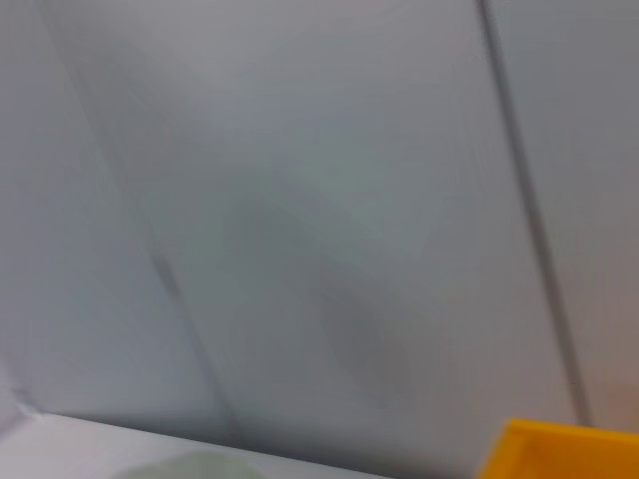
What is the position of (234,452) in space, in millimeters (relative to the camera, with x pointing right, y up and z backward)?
(-100, -231, -663)

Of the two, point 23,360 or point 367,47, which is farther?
point 23,360

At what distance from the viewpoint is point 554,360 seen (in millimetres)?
435

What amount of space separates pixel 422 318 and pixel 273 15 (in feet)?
0.839

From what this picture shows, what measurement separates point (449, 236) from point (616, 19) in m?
0.173

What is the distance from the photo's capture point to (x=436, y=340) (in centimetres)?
48.4

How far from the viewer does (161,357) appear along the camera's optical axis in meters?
0.700

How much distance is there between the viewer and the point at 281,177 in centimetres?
49.9

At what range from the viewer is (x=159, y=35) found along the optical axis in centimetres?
50.2

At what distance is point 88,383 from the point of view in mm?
810

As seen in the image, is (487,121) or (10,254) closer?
(487,121)

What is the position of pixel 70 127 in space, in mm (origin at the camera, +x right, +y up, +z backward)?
(-258, 115, -614)

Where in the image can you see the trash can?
(570, 455)

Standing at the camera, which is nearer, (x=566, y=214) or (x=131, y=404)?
(x=566, y=214)

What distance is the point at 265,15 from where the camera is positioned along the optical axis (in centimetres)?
43.9

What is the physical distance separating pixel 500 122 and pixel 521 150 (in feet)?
0.072

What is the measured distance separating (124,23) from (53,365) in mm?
522

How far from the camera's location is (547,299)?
418 millimetres
